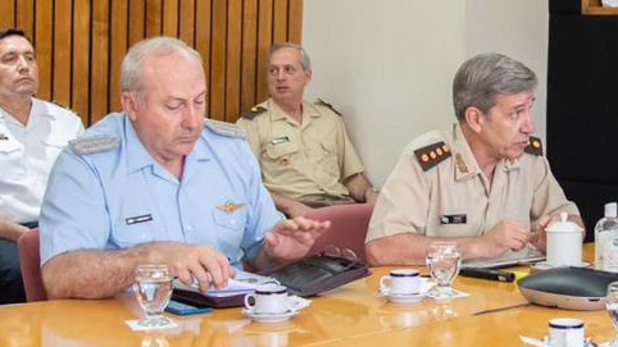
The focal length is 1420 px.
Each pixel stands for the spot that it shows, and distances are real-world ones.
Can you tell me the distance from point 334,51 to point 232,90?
0.58 metres

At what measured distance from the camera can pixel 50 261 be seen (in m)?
3.82

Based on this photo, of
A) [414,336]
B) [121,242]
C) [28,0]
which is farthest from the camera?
[28,0]

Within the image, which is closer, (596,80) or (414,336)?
(414,336)

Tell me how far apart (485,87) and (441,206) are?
16.8 inches

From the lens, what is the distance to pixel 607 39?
23.0ft

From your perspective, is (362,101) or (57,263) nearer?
(57,263)

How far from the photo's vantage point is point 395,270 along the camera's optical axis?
4.00 m

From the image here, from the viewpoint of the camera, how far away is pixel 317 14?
765cm

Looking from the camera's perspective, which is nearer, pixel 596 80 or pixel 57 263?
pixel 57 263

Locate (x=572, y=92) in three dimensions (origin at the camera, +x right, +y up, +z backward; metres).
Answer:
(1.34, 0.41, -7.19)

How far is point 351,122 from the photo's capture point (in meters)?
7.46

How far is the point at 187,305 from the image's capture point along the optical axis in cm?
359

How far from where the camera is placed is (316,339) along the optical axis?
3250 mm

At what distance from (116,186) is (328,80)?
144 inches

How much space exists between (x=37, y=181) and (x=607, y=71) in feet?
9.29

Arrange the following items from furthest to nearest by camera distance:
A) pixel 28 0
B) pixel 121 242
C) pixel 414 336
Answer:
pixel 28 0 > pixel 121 242 > pixel 414 336

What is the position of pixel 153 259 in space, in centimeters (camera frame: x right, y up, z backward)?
(-40, -22, -366)

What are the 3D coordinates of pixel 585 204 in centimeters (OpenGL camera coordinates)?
(140, -16, -716)

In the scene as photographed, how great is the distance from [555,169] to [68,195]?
3.85 meters

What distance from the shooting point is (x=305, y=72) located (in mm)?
7222

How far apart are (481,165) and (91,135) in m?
1.37

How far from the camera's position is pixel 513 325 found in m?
3.43
